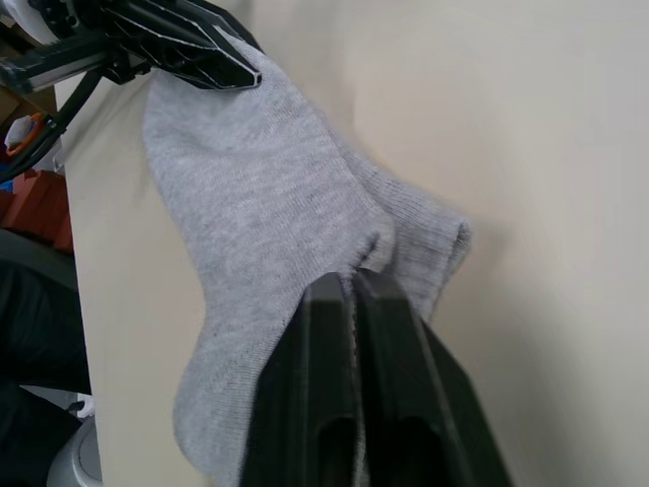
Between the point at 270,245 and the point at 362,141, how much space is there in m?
0.056

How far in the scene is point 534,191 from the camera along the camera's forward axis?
112 millimetres

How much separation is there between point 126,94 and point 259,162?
0.204 meters

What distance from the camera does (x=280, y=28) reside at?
0.220 meters

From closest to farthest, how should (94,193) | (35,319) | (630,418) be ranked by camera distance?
(630,418) → (94,193) → (35,319)

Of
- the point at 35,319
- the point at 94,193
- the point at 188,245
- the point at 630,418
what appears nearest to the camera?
the point at 630,418

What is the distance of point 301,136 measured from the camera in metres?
0.140

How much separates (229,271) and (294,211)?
1.17 inches

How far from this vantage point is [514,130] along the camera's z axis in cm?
12.3

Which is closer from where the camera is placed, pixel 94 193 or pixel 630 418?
pixel 630 418

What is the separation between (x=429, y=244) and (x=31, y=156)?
0.296 metres

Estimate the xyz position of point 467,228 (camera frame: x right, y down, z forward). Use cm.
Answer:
(3.8, -0.3, 10.6)

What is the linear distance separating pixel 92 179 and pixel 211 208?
0.558 feet

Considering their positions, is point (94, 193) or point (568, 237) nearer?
point (568, 237)

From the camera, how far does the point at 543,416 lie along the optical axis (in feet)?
0.305

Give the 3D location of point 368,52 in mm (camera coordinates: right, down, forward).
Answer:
(20, -84, 174)

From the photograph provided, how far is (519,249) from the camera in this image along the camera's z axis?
107mm

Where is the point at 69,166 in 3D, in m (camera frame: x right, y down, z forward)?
(-0.191, -0.056, 0.296)

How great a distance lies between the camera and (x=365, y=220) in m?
0.110

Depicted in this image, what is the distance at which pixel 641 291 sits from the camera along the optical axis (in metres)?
0.092

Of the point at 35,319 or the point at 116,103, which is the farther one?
the point at 35,319

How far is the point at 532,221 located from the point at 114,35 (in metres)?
0.185

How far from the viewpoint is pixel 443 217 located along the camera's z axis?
107 mm
